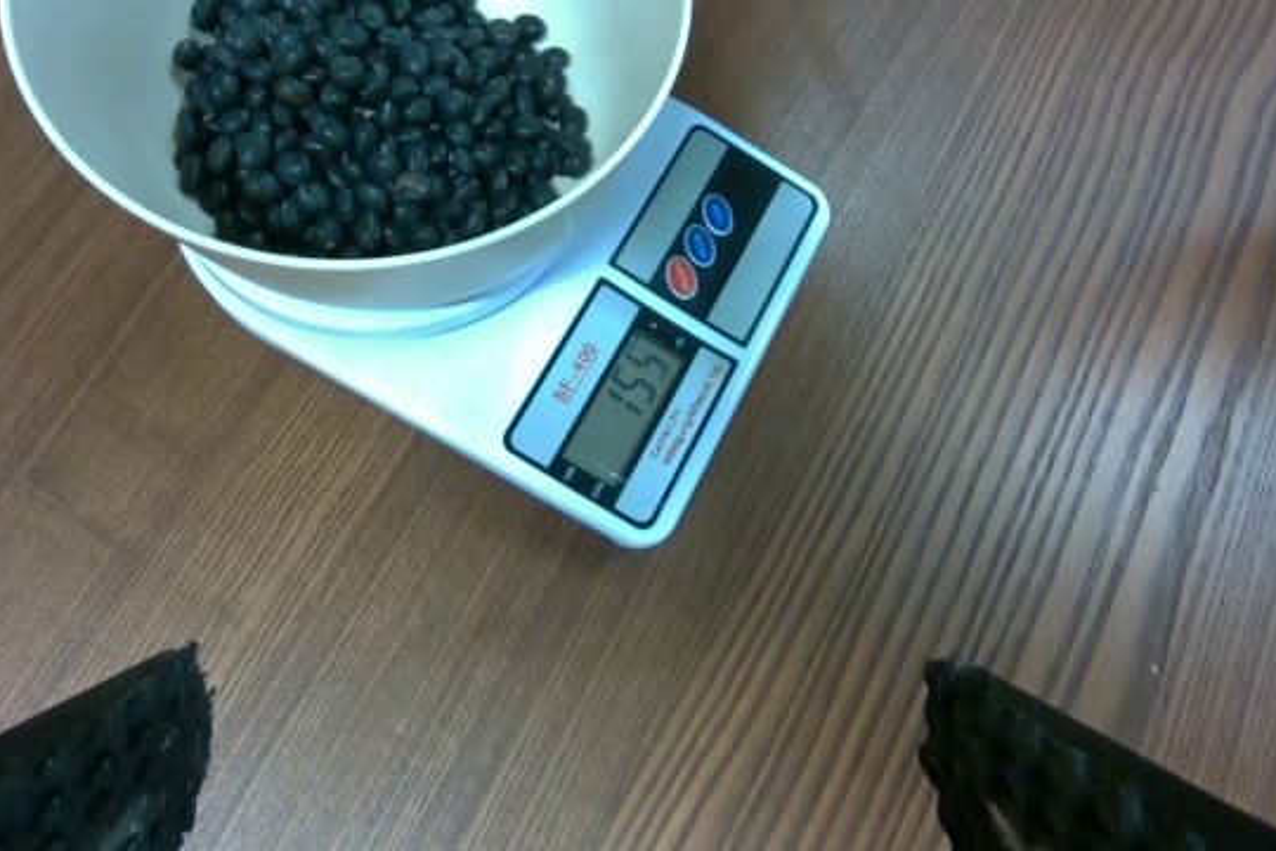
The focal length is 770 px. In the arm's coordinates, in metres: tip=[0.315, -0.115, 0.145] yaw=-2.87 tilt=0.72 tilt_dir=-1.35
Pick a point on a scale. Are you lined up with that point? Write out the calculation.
Scale: pixel (573, 377)
Where the gripper would land, going straight down: (556, 658)
Gap right in the image ~ 0.003 m
Gap up in the image ~ 0.089 m
Image right, in the arm's axes = (cos(yaw), sin(yaw)) = (cos(-2.87), sin(-2.87)) = (-0.963, -0.268)
Image up, in the arm's axes = (-sin(yaw), cos(yaw)) = (0.268, -0.963)
Move = gap right * image right + gap up * image up = 0.003 * (-0.963, -0.268) + 0.089 * (0.268, -0.963) = (0.021, -0.087) m
Goal = tip + move = (0.315, -0.115) + (0.021, -0.087) = (0.336, -0.202) m
Distance to move = sqrt(0.021**2 + (-0.087)**2) = 0.089 m
Lined up (within 0.02 m)? 0.089 >= 0.02, so no
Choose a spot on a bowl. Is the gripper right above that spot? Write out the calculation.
Bowl: pixel (100, 81)
Where the gripper would land, going straight down: (556, 658)
Gap right in the image ~ -0.125 m
Gap up in the image ~ 0.147 m
Image right, in the arm's axes = (cos(yaw), sin(yaw)) = (cos(-2.87), sin(-2.87)) = (-0.963, -0.268)
Image up, in the arm's axes = (-sin(yaw), cos(yaw)) = (0.268, -0.963)
Move = gap right * image right + gap up * image up = -0.125 * (-0.963, -0.268) + 0.147 * (0.268, -0.963) = (0.160, -0.108) m
Goal = tip + move = (0.315, -0.115) + (0.160, -0.108) = (0.475, -0.223) m
Distance to move = sqrt(0.160**2 + (-0.108)**2) = 0.193 m
Lined up (within 0.02 m)? 0.193 >= 0.02, so no
